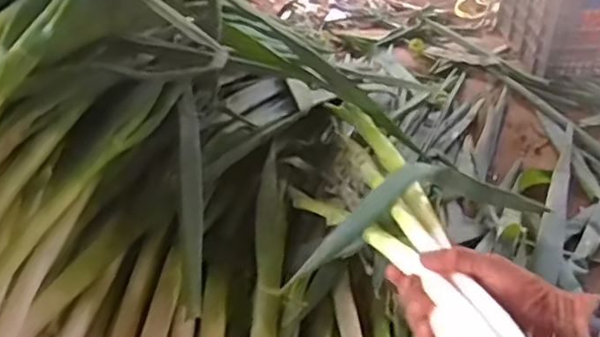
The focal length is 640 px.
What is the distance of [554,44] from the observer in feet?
4.153

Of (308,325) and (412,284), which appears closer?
(412,284)

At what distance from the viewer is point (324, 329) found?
31.61 inches

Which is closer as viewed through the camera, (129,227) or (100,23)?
(100,23)

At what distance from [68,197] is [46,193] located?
0.028 m

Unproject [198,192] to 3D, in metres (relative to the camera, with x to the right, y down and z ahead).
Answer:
(-0.112, 0.024, 0.773)

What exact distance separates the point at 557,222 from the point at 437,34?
58.7 centimetres

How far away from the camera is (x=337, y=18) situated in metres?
1.489

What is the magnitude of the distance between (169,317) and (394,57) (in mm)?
813

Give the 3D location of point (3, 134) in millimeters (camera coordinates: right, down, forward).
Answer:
(-283, -37, 681)

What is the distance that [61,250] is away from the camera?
2.368 feet

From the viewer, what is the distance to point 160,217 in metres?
0.784

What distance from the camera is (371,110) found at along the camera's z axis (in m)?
0.866

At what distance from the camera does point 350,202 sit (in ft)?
2.793

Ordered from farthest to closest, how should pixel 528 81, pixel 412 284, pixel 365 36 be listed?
1. pixel 365 36
2. pixel 528 81
3. pixel 412 284

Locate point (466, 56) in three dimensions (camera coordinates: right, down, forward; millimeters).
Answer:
(363, -243, 1348)

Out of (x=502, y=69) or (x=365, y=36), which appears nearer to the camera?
(x=502, y=69)

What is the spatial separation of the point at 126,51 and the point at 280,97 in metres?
0.248

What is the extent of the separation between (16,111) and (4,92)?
0.066 m

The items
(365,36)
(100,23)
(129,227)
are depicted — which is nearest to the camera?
(100,23)

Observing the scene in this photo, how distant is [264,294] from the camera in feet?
2.384

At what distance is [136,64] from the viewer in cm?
75.3

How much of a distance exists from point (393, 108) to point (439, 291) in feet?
2.249
